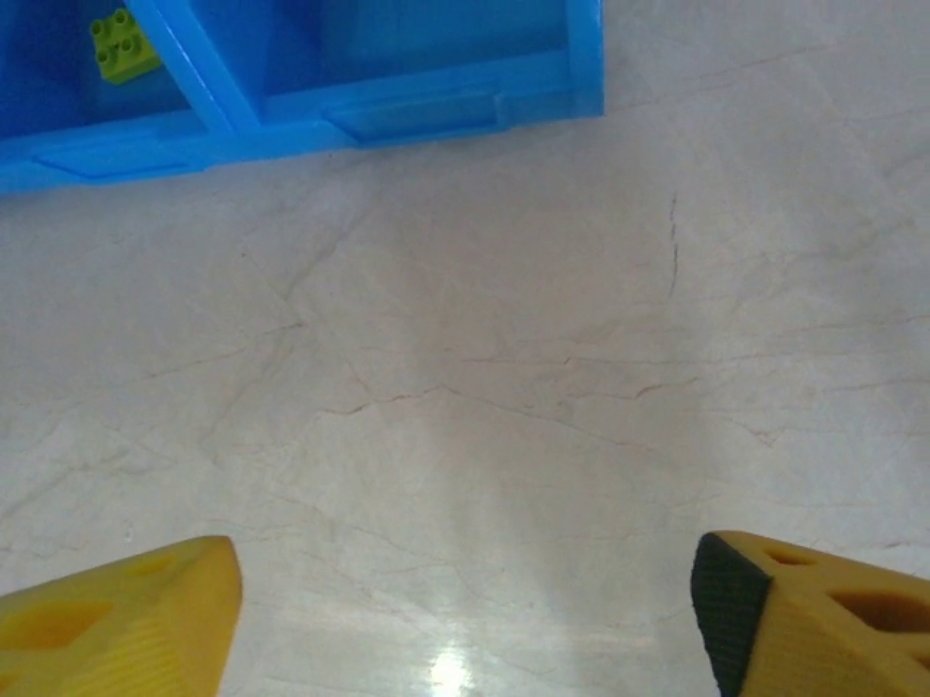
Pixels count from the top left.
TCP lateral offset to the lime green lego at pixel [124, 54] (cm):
18.5 left
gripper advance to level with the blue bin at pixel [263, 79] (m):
0.216
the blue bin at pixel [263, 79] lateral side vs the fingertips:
left
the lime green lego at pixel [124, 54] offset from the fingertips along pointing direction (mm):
279
